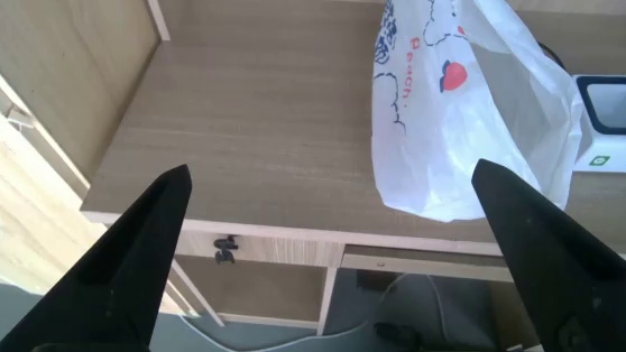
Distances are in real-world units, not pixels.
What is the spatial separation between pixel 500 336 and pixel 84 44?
1118 millimetres

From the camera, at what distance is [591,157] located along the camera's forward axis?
1.519 ft

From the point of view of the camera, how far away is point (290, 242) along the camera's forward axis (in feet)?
1.53

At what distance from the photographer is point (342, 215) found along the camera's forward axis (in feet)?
1.40

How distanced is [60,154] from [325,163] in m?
0.32

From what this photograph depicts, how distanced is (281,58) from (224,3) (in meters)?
0.19

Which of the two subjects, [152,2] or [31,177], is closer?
[31,177]

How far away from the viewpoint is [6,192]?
0.49 meters

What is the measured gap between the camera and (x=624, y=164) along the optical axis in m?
0.47

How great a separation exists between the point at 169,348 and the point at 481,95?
98.6 centimetres

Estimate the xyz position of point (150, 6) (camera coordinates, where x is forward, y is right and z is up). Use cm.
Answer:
(55.0, -24.4, 25.6)

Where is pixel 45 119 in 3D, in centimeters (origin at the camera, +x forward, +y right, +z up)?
(39.0, -29.3, 6.2)

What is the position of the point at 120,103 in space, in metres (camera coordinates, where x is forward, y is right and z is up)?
(0.522, -0.279, 0.105)

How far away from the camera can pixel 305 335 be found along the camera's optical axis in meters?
1.00

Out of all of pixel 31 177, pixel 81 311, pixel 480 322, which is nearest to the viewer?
pixel 81 311

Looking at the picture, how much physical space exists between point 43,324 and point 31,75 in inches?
15.94

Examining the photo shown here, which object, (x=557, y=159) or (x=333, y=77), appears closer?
(x=557, y=159)

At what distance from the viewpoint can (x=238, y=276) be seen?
966mm

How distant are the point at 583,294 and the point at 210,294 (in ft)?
2.79

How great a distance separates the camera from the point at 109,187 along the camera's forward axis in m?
0.43

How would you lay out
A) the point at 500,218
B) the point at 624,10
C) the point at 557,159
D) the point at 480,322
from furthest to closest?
the point at 480,322 > the point at 624,10 > the point at 557,159 > the point at 500,218

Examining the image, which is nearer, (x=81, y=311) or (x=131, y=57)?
(x=81, y=311)

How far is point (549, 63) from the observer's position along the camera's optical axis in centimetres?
41.6
